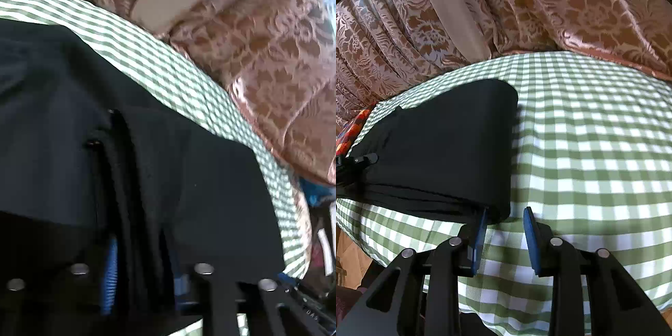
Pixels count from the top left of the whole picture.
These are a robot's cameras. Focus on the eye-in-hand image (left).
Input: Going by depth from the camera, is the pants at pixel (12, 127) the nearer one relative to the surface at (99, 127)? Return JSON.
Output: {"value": true}
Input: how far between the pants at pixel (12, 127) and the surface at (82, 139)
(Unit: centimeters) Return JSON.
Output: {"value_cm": 4.7}
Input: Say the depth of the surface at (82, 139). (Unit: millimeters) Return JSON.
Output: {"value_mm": 128}
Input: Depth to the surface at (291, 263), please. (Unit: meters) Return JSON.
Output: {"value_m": 0.402}
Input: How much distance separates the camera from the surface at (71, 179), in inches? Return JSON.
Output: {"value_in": 4.4}
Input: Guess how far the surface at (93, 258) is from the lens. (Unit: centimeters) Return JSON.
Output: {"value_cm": 7.6}
